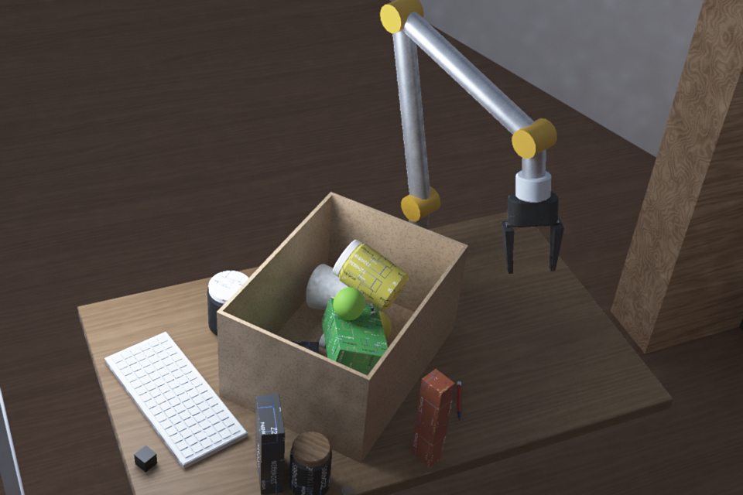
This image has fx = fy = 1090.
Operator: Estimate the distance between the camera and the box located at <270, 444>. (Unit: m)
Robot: 1.79
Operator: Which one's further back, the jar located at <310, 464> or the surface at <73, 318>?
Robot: surface at <73, 318>
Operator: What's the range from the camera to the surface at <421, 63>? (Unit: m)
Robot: 4.78
